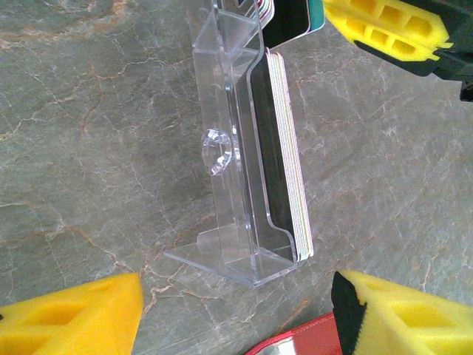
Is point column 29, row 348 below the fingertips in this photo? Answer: yes
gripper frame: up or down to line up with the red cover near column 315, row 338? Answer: down
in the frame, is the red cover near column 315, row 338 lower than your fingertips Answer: yes
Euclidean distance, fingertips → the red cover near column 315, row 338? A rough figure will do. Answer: 7 inches
